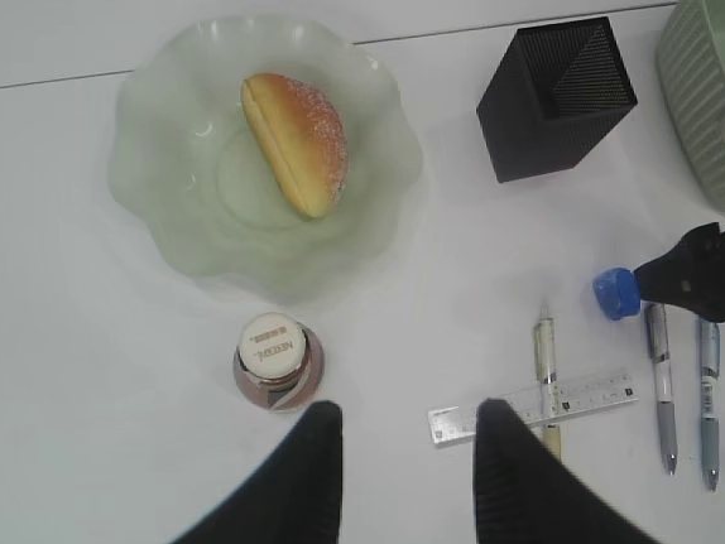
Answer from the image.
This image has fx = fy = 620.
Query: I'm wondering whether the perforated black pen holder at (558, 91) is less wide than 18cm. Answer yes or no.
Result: yes
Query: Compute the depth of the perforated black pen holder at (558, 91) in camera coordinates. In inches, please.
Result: 21.1in
